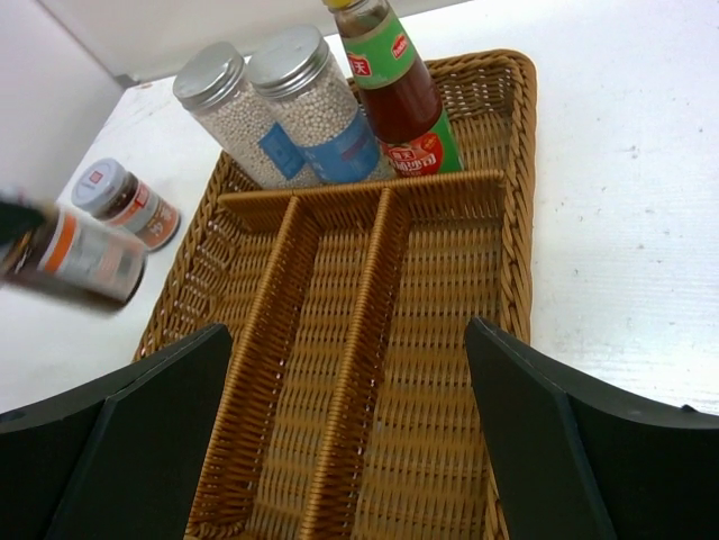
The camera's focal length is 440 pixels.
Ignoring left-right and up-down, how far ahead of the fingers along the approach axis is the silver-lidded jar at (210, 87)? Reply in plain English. Something like 22.4 centimeters.
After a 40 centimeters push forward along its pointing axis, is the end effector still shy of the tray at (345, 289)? no
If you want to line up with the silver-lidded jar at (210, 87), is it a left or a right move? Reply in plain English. It's left for the silver-lidded jar at (210, 87).
